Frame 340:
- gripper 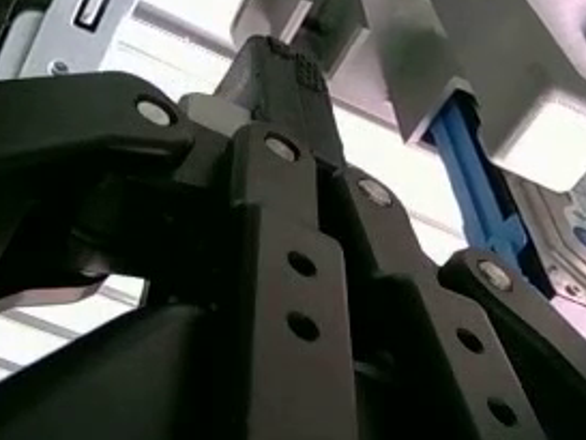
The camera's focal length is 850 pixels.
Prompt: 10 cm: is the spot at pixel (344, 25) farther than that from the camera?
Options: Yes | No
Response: Yes

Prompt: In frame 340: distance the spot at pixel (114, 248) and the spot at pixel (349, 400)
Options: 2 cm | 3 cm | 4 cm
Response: 4 cm

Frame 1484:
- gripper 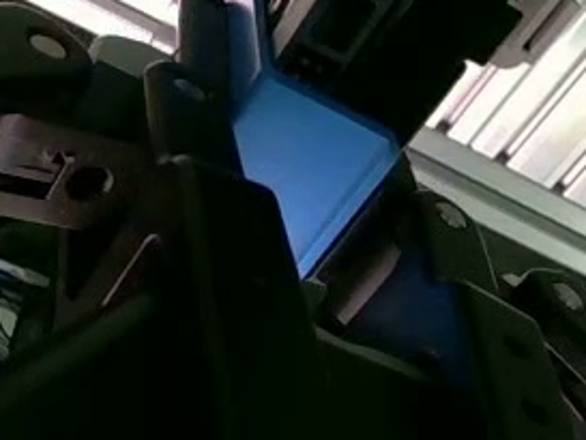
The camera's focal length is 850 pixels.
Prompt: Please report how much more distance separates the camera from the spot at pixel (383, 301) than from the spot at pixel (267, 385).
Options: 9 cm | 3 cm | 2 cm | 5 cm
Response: 5 cm

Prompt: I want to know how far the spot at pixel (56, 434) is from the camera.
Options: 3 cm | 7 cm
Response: 7 cm

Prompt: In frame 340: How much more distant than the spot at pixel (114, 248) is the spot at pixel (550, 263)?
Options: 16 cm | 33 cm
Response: 16 cm

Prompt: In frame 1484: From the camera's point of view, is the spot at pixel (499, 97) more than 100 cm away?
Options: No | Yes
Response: No

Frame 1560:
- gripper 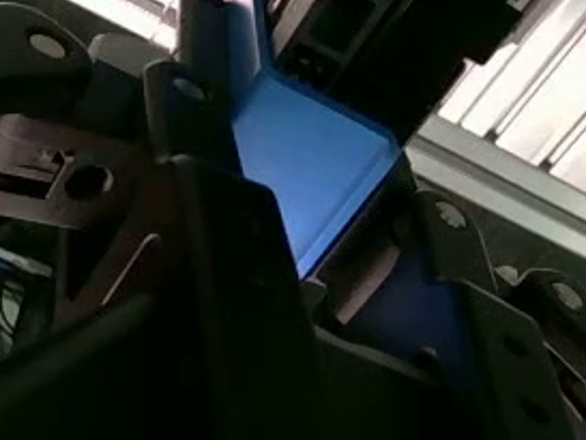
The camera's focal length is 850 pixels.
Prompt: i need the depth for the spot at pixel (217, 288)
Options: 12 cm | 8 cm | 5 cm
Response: 8 cm

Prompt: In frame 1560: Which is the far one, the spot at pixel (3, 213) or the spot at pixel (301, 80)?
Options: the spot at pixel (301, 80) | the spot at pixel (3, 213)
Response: the spot at pixel (301, 80)

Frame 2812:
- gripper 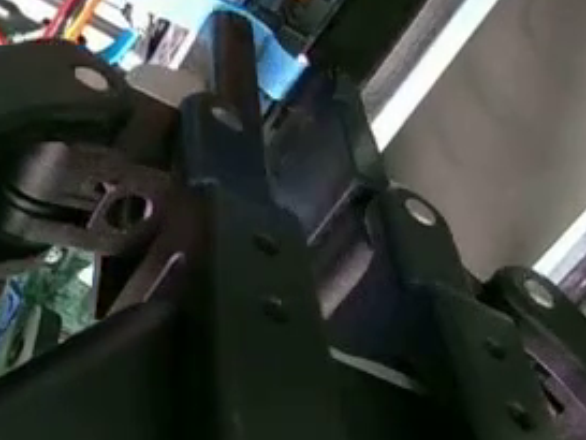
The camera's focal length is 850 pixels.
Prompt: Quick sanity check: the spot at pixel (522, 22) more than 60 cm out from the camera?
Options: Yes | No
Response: No

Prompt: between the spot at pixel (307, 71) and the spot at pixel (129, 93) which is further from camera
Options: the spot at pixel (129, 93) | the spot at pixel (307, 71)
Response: the spot at pixel (307, 71)

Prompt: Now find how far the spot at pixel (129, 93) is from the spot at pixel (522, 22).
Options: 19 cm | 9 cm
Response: 19 cm

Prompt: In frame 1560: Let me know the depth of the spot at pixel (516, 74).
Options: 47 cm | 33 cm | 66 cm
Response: 47 cm

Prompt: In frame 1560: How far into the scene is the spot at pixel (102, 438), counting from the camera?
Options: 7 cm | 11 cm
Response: 7 cm

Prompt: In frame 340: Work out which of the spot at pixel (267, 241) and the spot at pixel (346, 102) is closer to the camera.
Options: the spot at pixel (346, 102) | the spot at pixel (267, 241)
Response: the spot at pixel (267, 241)

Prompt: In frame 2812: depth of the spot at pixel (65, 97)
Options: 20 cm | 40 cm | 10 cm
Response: 10 cm

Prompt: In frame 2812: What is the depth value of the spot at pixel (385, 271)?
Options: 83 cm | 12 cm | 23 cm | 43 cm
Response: 12 cm

